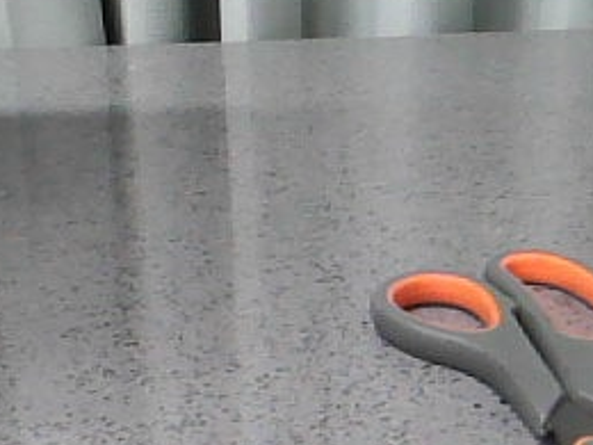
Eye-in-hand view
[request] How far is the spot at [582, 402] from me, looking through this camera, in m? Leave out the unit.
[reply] 0.296
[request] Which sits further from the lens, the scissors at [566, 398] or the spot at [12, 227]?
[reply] spot at [12, 227]
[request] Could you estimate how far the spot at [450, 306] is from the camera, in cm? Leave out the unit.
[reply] 36.8
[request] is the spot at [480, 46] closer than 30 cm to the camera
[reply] no
